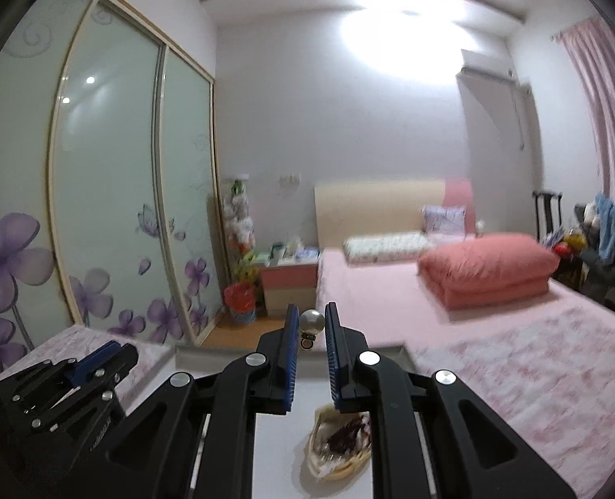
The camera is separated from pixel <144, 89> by 104 centimeters.
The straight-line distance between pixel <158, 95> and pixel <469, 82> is 279 centimeters.
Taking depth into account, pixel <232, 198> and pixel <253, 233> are 37 centimeters apart.
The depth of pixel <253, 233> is 217 centimeters.
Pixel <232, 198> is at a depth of 196 centimeters.
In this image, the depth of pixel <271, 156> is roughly 206 centimeters.
